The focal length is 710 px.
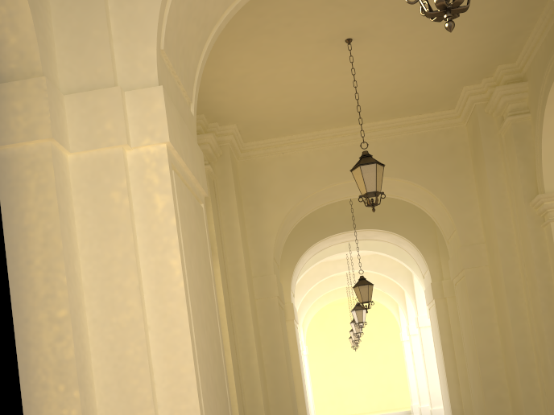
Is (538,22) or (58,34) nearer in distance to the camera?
(58,34)

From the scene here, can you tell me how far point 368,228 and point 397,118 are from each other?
484cm

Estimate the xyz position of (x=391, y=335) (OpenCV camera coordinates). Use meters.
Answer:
(6.48, 7.16, 39.14)

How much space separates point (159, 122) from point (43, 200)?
40.3 inches

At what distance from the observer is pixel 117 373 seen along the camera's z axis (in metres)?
4.85

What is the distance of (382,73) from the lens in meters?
12.0

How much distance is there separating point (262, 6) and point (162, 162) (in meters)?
4.90

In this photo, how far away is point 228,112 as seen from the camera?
12687 mm

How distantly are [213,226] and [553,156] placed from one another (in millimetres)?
5587

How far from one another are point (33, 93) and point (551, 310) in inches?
356

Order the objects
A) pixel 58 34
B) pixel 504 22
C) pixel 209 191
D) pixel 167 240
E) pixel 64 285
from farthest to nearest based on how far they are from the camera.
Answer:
pixel 209 191 > pixel 504 22 > pixel 58 34 > pixel 167 240 > pixel 64 285

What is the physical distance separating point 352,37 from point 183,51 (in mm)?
4904

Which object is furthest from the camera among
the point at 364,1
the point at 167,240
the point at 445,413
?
the point at 445,413

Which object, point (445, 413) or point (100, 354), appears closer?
point (100, 354)

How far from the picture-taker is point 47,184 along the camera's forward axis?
16.2 ft

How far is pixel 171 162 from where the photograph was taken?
541cm

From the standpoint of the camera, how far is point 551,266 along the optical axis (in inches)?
450

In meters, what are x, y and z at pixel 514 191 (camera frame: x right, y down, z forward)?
(4.07, -0.27, 12.31)

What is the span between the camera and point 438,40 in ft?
36.7

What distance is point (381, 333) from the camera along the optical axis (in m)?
39.3

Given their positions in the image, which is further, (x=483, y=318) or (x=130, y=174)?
(x=483, y=318)

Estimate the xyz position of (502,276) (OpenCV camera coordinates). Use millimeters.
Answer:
(3957, 1193, 12325)

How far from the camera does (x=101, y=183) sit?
17.1 feet
